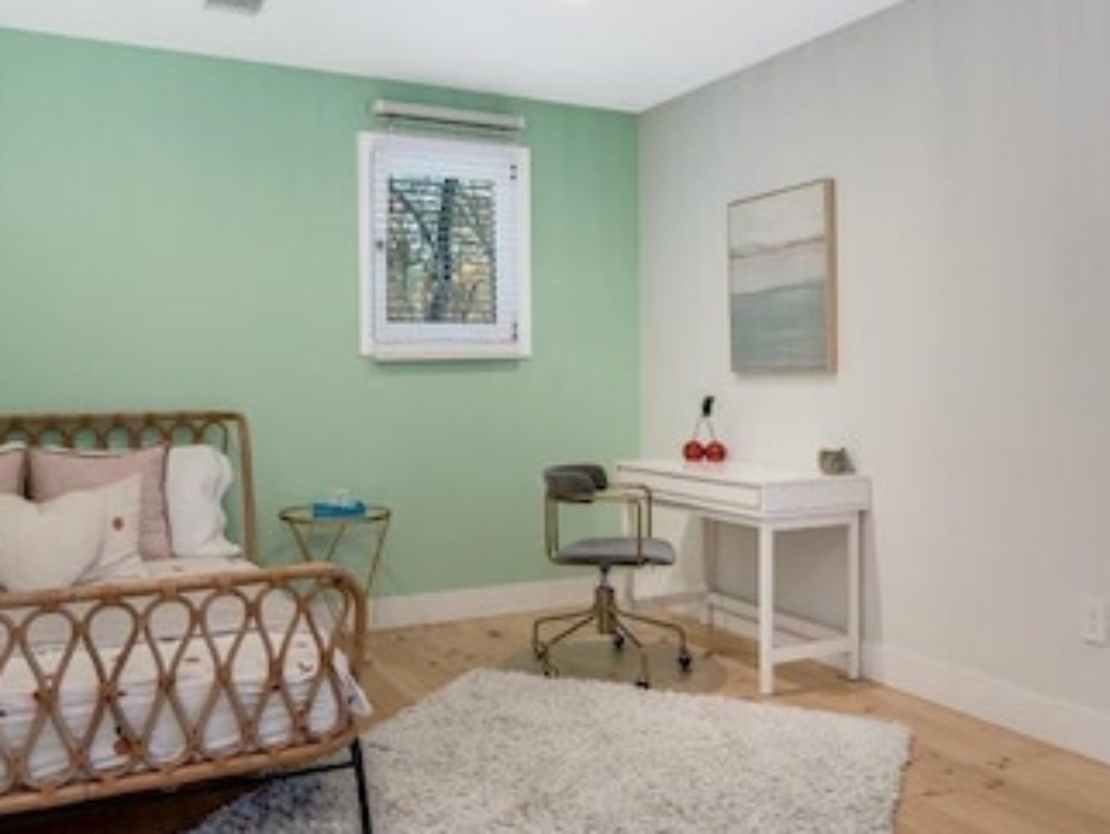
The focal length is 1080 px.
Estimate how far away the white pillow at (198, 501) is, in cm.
377.0
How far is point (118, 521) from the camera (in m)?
3.332
